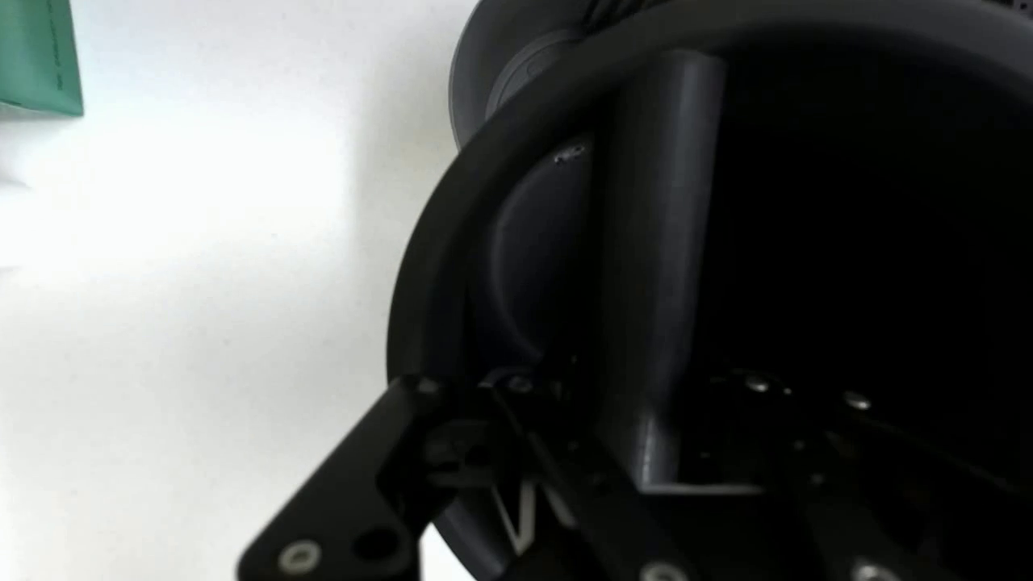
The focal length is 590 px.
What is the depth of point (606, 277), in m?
0.134
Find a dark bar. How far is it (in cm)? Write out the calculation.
Pixel: (654, 170)
Opposite edges: (601, 261), (698, 273)
Apparent size = sqrt((698 - 601)^2 + (273 - 261)^2) = 98 px
Actual size: about 2.2 cm
Distance = focal length * actual size / apparent size = 590 * 2.2 / 98 = 13.2 cm
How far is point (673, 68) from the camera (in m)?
0.121
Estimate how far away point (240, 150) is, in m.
0.457
